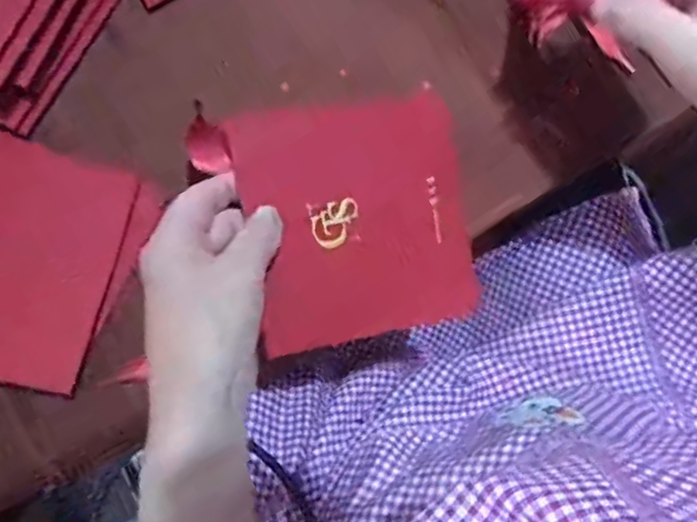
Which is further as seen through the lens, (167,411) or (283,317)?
(283,317)

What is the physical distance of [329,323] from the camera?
0.360 metres

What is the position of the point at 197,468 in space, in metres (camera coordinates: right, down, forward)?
(-0.069, 0.095, 0.284)

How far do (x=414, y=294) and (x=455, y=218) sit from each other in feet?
0.182

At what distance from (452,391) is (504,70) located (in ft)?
0.739

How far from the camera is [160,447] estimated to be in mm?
280

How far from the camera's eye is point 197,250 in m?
0.312

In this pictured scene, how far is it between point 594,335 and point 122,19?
1.323 ft

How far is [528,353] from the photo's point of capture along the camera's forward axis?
1.438 ft

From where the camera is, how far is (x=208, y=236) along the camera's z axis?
0.330 meters

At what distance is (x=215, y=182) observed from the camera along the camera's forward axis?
339 mm

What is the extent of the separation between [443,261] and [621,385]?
0.160 meters

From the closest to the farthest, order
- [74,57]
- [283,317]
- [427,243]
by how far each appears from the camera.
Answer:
[283,317]
[427,243]
[74,57]

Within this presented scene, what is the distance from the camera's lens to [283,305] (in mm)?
347

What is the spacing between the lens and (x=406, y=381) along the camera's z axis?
42.9 cm

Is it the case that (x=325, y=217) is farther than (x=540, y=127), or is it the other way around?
(x=540, y=127)

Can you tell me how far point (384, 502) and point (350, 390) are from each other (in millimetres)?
110

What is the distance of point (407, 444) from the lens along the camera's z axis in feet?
1.275

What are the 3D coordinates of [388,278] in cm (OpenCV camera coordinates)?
(2.4, 1.1, 37.6)

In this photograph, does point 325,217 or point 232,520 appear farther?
point 325,217

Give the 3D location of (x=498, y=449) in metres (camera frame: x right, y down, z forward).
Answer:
(0.082, 0.104, 0.337)

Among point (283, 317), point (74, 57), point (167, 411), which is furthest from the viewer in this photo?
point (74, 57)

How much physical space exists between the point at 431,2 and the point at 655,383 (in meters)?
0.312
